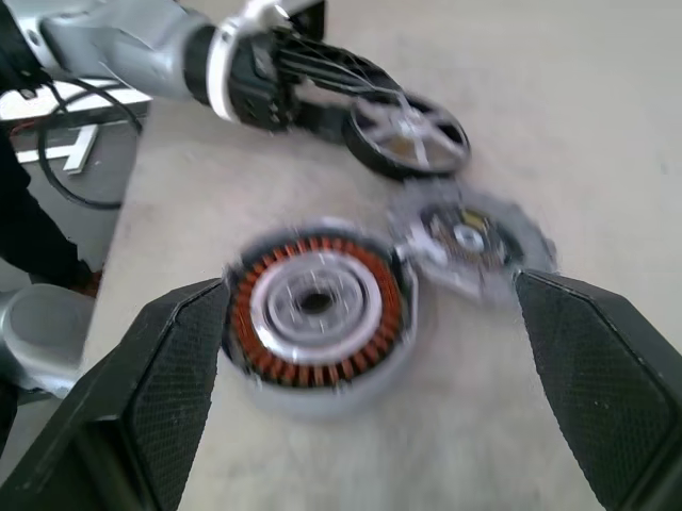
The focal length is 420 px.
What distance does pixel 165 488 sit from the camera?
0.218ft

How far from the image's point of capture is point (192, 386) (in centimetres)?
7.8

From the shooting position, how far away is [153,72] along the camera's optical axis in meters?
0.27

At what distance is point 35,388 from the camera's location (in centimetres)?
35.7

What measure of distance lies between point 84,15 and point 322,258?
0.709ft

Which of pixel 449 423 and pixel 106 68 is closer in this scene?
pixel 449 423

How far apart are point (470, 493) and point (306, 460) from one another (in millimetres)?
69

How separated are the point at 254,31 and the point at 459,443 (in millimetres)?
253

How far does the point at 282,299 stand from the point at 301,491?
0.08 meters

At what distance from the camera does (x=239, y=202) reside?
28.7 centimetres

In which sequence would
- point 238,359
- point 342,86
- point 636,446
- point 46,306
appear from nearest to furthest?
1. point 636,446
2. point 238,359
3. point 342,86
4. point 46,306

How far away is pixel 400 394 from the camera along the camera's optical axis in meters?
0.20

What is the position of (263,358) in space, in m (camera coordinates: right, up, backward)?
(-0.030, -0.045, -0.179)

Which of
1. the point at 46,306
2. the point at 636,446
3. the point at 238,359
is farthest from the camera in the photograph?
the point at 46,306

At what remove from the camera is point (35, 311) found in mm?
367

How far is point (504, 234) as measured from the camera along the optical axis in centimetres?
22.6

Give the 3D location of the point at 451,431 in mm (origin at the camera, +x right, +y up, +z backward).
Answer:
(51, -78, -183)

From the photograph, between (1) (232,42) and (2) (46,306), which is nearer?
(1) (232,42)

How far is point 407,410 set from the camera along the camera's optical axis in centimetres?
19.1

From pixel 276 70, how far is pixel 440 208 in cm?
12.7

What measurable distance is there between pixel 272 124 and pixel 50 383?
29.7cm

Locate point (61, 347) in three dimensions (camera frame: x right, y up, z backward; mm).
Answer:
(-243, -83, -368)

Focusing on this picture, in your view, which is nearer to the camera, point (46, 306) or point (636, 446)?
point (636, 446)
